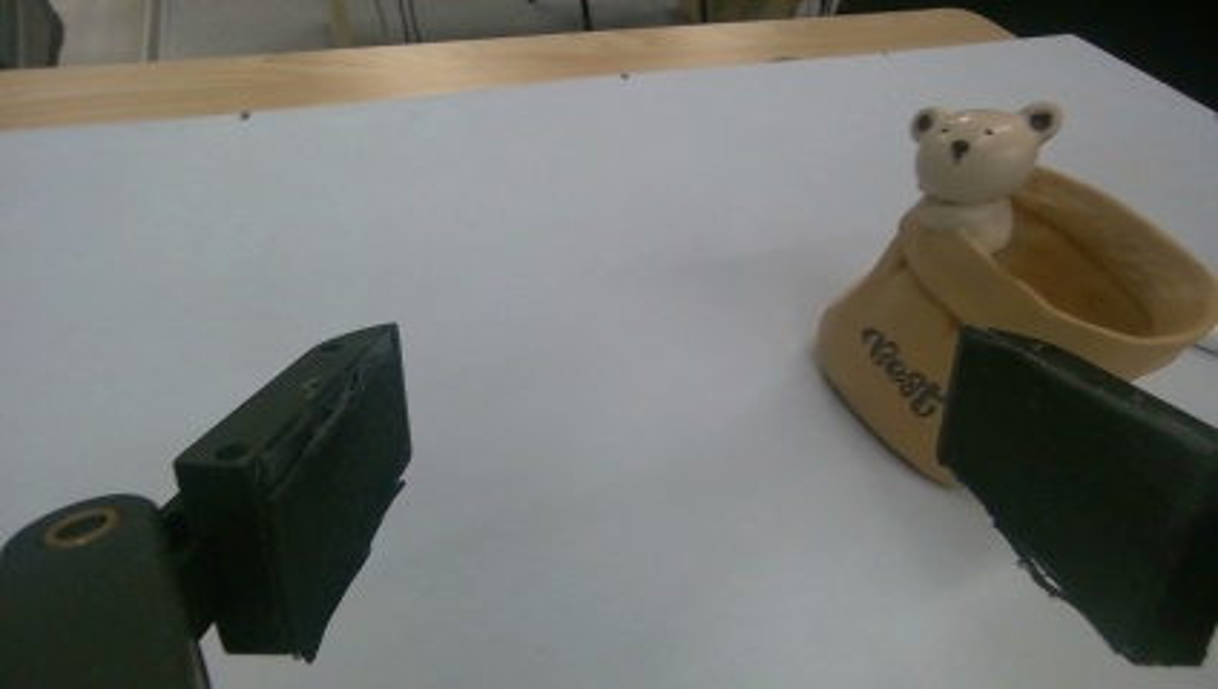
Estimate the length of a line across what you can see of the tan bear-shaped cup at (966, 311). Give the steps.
Real size ≈ 9.7 cm
Opposite edges: (859, 412), (1096, 191)
Size in the image = √((1096 - 859)² + (412 - 191)²) = 324 px
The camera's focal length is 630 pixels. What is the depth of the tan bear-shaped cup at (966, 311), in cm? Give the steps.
Depth = focal length × real size / size in the image = 630 × 9.7 / 324 = 18.9 cm
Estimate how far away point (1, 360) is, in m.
0.194
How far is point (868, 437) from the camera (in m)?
0.215
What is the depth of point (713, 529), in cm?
18.6
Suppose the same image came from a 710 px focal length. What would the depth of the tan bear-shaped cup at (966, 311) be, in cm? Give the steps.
Depth = focal length × real size / size in the image = 710 × 9.7 / 324 = 21.3 cm
